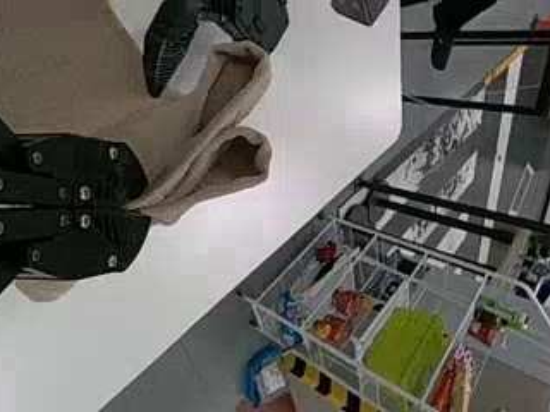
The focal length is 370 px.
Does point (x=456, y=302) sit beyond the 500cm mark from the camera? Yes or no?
no

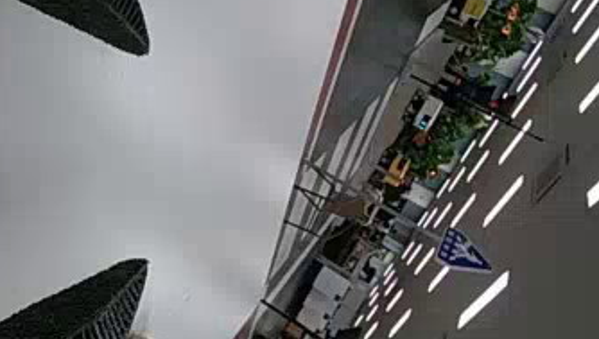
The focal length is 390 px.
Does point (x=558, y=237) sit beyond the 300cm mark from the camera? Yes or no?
yes

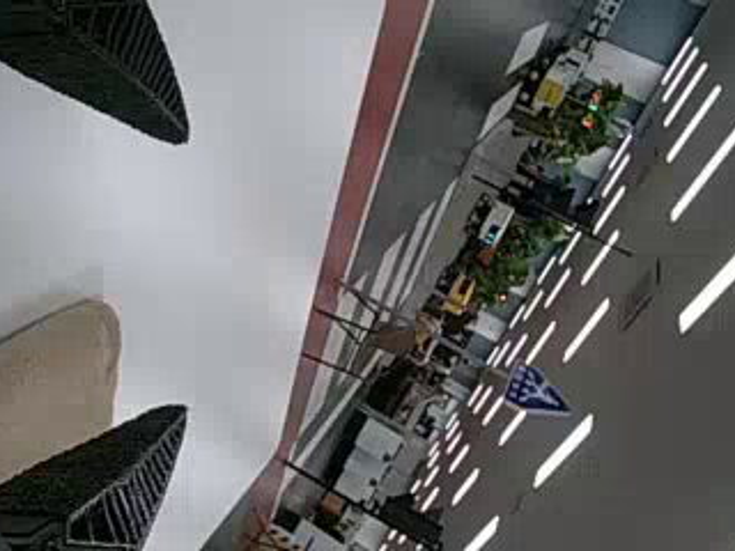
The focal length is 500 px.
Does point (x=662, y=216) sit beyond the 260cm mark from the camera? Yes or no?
yes

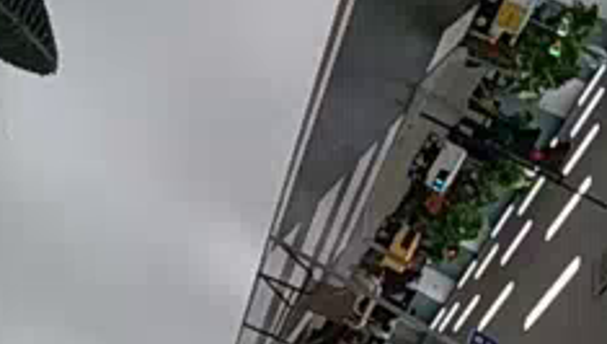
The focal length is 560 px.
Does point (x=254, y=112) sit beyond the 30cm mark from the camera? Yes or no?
yes

